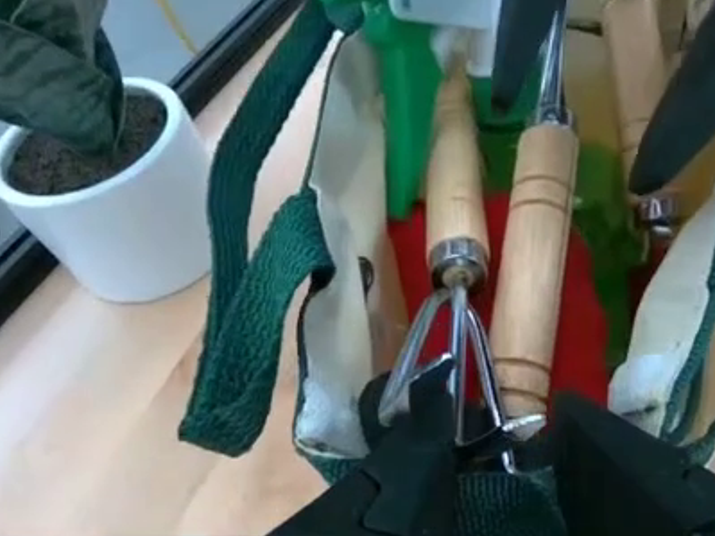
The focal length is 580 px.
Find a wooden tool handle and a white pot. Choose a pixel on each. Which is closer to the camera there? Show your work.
Wooden tool handle: at (531, 276), depth ≈ 12.8 cm
White pot: at (124, 232), depth ≈ 26.8 cm
Compare the depths: 12.8 < 26.8
Closer to the camera: wooden tool handle
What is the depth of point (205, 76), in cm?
40.4
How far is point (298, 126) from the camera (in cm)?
37.8
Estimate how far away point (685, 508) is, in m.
0.06
